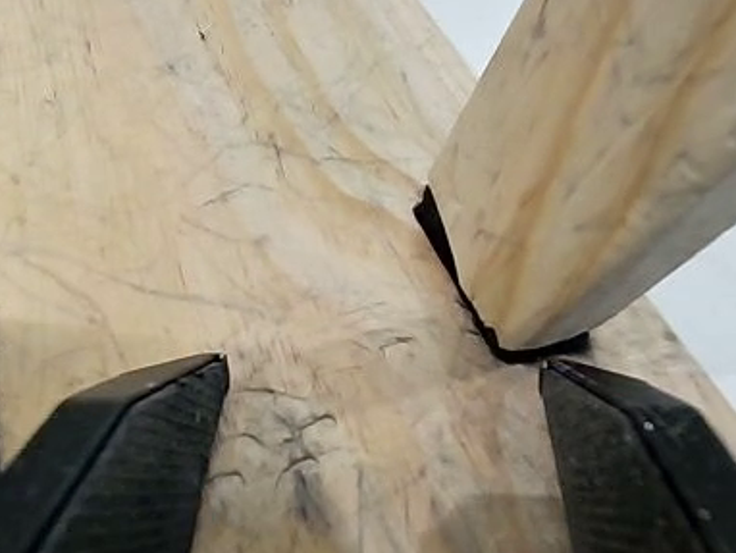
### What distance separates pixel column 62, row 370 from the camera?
I'd say 103 millimetres.

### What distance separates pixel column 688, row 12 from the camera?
I'd say 67 millimetres.

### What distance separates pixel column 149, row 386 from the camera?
I'd say 78 millimetres.

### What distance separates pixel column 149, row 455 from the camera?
I'd say 73 millimetres.

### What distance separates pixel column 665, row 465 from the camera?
I'd say 60 millimetres.

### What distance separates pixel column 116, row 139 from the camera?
I'd say 136 millimetres.

